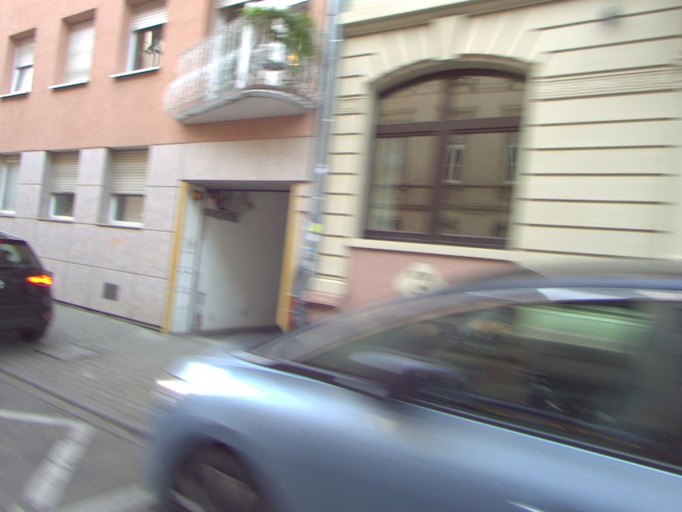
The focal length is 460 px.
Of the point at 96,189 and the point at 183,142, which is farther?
the point at 96,189

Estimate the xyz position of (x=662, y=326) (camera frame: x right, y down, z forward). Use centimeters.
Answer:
(93, 20, 138)

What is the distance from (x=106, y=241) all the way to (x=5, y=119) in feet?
16.3

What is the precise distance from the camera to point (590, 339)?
1.38 m

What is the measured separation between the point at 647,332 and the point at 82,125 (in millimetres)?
10096

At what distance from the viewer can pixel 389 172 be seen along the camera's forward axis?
670 centimetres

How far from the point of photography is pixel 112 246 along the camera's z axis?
328 inches

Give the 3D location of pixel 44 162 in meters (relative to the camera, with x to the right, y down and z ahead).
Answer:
(-6.37, -1.93, 9.74)

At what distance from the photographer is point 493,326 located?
1530mm

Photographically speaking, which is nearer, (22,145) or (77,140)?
(77,140)

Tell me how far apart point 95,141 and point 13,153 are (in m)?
3.39

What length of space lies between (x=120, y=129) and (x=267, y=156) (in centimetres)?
358

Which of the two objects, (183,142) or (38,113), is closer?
(183,142)

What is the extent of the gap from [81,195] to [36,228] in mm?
1665

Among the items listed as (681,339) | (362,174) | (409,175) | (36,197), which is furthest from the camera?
(36,197)

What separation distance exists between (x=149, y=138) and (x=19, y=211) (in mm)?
4404

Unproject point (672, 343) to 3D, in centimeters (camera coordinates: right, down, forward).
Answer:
(91, 23, 131)

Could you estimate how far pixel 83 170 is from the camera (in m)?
8.91

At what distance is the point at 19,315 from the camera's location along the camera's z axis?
17.8 ft

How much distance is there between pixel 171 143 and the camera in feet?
25.4

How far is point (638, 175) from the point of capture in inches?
183

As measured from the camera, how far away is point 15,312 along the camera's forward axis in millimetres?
5422

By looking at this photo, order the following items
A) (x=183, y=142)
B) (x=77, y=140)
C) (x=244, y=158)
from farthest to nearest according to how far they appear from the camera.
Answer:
(x=77, y=140)
(x=183, y=142)
(x=244, y=158)
